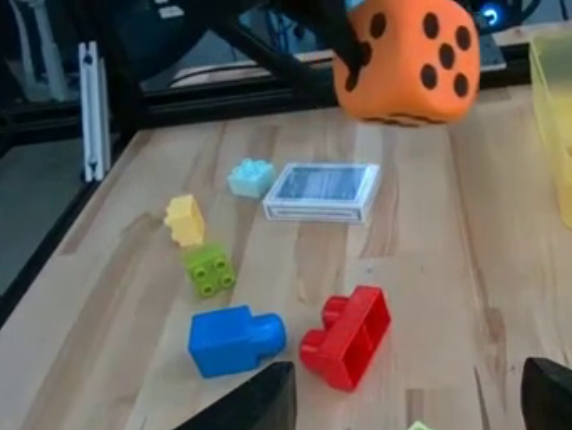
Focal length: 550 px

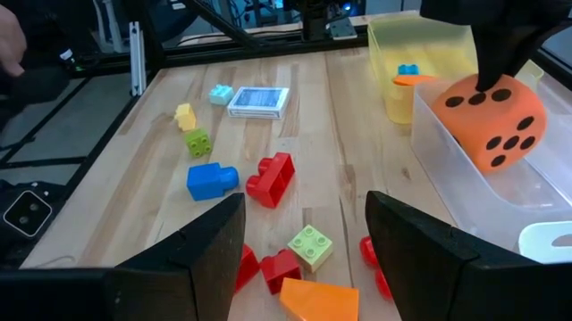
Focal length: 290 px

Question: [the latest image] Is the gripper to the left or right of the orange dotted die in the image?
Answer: left

